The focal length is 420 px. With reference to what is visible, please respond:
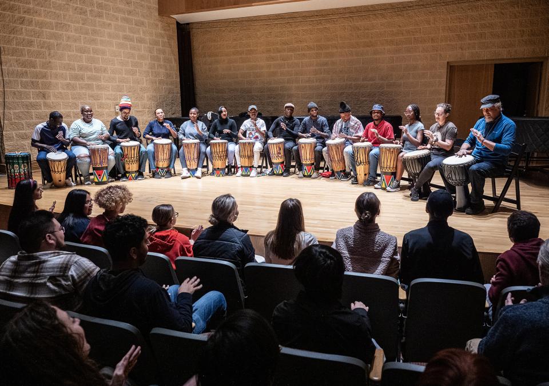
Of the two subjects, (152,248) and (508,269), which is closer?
(508,269)

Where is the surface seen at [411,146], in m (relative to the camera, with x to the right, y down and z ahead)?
(1.82, -0.62, 5.64)

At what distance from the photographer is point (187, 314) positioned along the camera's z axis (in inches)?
71.9

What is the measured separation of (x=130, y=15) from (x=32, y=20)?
2.19m

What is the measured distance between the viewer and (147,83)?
31.5ft

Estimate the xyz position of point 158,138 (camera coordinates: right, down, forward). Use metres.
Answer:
(-1.98, -0.93, 7.23)

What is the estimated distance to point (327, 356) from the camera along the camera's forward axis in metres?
1.20

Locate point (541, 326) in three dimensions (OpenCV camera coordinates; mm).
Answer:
(809, 406, 1285)

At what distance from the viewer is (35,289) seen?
191 centimetres

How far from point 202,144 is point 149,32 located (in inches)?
150

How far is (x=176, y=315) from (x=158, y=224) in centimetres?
124

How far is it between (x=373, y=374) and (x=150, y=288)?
0.94m

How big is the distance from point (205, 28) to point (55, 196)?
249 inches

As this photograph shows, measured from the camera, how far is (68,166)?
6.30 meters

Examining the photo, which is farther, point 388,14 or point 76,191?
point 388,14

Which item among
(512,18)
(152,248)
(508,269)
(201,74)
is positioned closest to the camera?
(508,269)

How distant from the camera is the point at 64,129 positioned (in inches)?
254

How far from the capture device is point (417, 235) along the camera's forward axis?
2.40 m

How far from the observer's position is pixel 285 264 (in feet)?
8.39

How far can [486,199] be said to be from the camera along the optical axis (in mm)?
4605

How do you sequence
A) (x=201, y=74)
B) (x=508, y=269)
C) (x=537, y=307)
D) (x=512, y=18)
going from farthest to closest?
(x=201, y=74) > (x=512, y=18) > (x=508, y=269) > (x=537, y=307)

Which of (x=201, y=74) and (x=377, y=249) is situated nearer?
(x=377, y=249)

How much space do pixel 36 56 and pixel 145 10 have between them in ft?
9.34
